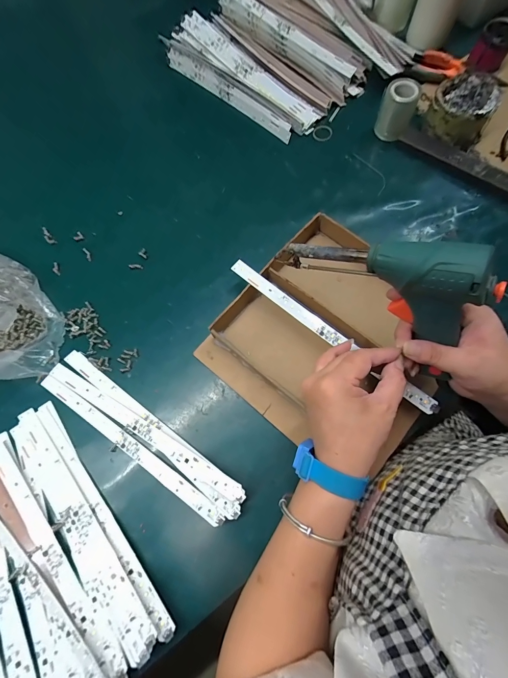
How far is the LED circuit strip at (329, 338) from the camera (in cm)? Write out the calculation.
Opposite edges: (233, 264), (437, 412)
True size ≈ 29.9 cm
Apparent size = sqrt((437 - 233)^2 + (412 - 264)^2) = 252 px
Focal length ≈ 310 px
Depth = focal length * true size / apparent size = 310 * 29.9 / 252 = 36.8 cm
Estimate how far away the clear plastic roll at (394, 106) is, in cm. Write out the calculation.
Opposite edges: (408, 78), (384, 141)
True size ≈ 10.2 cm
Apparent size = sqrt((408 - 384)^2 + (141 - 78)^2) = 67 px
Depth = focal length * true size / apparent size = 310 * 10.2 / 67 = 47.2 cm
